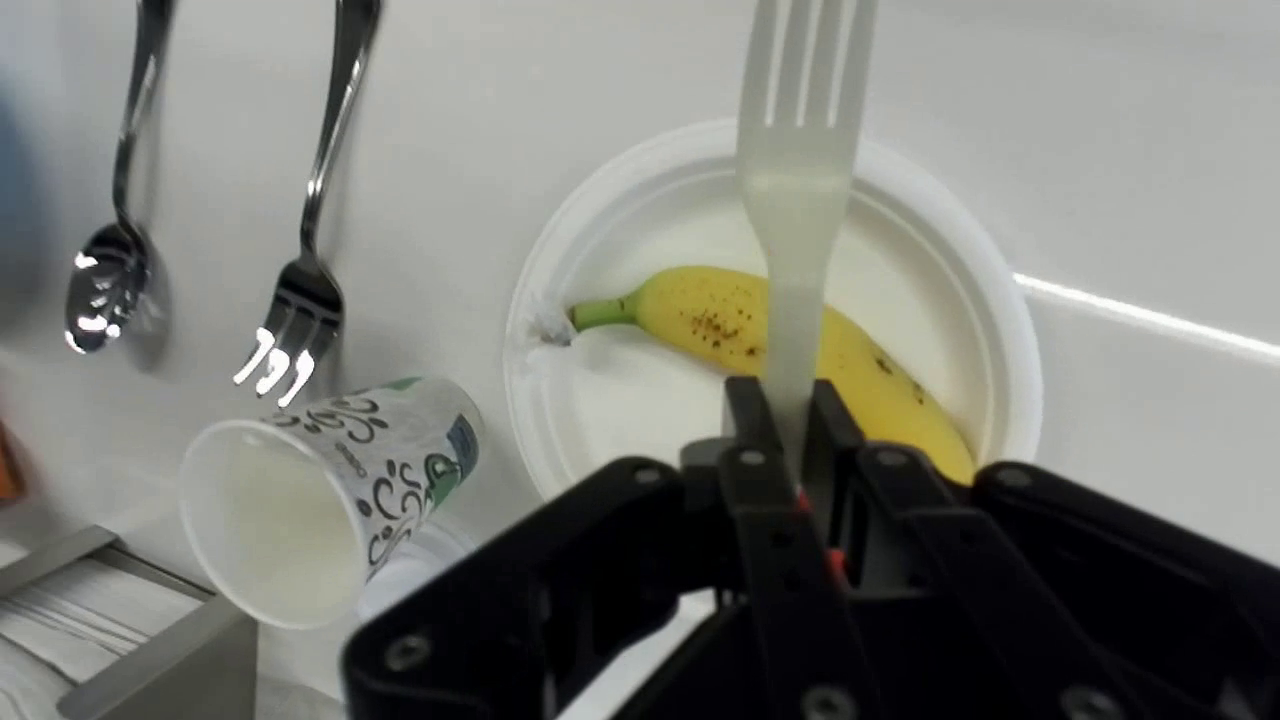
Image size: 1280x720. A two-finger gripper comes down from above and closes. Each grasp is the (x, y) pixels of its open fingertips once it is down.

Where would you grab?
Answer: [[79, 243], [171, 319]]

